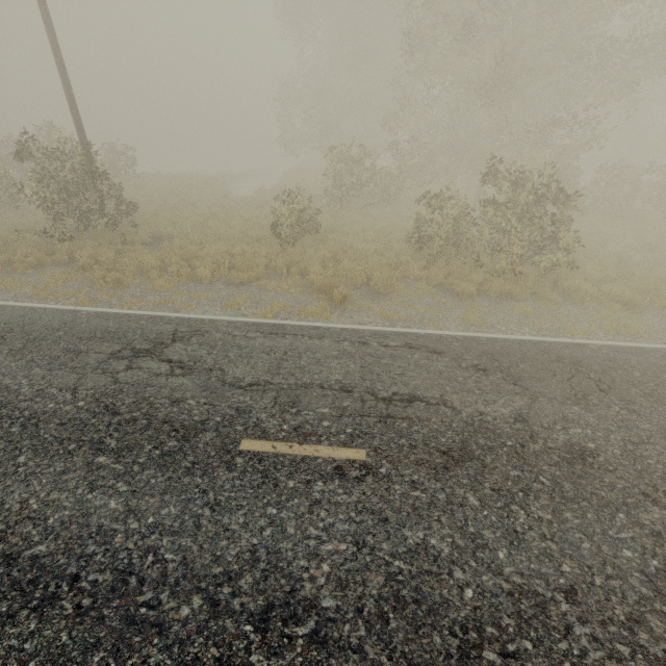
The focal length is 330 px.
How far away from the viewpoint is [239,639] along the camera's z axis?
297 cm

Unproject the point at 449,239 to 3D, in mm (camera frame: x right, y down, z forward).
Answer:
(3852, -3092, 11055)

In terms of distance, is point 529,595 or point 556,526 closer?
point 529,595

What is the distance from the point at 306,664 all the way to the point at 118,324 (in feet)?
23.6

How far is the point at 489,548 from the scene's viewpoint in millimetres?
3633

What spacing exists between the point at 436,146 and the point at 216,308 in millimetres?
17007

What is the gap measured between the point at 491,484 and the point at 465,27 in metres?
17.0

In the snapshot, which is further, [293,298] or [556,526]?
[293,298]

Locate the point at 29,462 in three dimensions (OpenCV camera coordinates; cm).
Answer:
(-397, 170, 436)

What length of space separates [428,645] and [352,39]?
3134cm

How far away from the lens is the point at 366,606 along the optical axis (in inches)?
125

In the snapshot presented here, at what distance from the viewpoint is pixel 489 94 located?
1533 centimetres

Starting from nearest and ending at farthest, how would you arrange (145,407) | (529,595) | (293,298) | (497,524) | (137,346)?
(529,595) < (497,524) < (145,407) < (137,346) < (293,298)

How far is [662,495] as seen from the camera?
4207 mm

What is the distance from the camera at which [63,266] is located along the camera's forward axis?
10.7m

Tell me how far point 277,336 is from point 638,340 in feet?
27.5

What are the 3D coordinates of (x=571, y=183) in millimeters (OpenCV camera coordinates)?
(12237, -7651, 17062)

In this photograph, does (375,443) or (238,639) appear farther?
(375,443)

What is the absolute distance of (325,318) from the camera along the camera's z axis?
27.1 feet

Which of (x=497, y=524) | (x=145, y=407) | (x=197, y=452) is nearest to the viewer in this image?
(x=497, y=524)

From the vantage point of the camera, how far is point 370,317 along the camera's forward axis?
8.42m

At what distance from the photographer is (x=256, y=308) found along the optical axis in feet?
28.5
